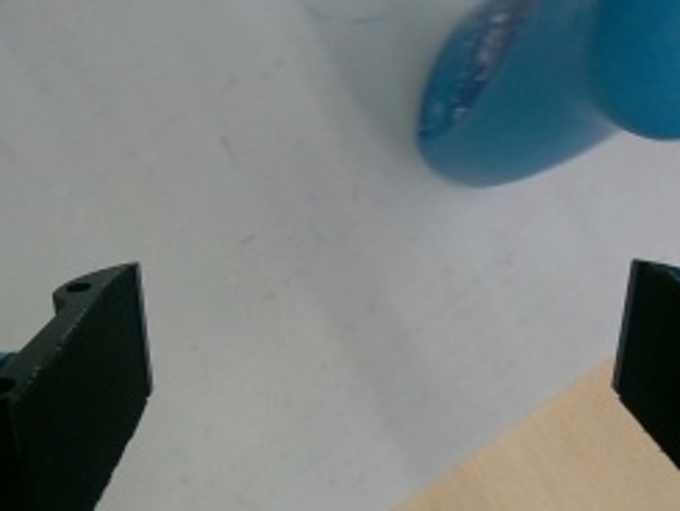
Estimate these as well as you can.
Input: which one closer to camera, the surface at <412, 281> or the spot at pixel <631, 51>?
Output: the spot at pixel <631, 51>
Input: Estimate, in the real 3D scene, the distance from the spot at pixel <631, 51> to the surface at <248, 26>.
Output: 18.0 cm
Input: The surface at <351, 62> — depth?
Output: 27.5 cm
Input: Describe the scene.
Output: A close view looks down on a pale, slightly marked surface, with a tan, wood-like area at the lower right. A smooth, rounded blue object is partly visible at the top right. Black gripper jaws show at the left and right edges.
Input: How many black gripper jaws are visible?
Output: Two.
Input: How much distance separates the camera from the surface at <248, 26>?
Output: 26.7 cm
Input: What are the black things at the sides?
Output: They look like the jaws of the gripper the camera is mounted on.
